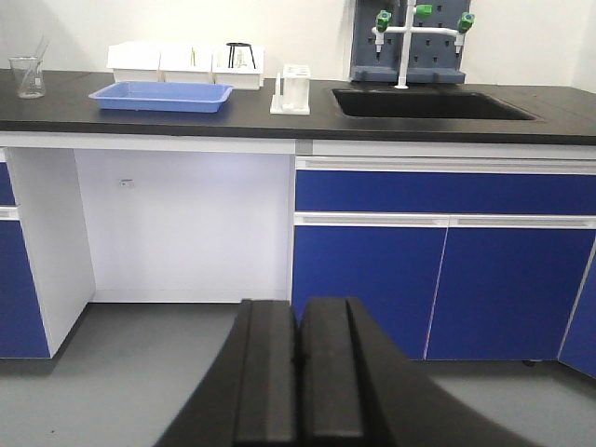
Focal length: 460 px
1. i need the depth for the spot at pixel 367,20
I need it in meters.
1.609 meters
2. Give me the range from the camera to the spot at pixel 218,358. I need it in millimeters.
90 millimeters
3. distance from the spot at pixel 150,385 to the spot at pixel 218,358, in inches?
54.2 inches
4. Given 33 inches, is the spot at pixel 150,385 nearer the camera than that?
Nope
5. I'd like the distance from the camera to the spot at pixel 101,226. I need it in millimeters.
1528 millimeters
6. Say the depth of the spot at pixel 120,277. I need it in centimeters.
161.0 centimeters
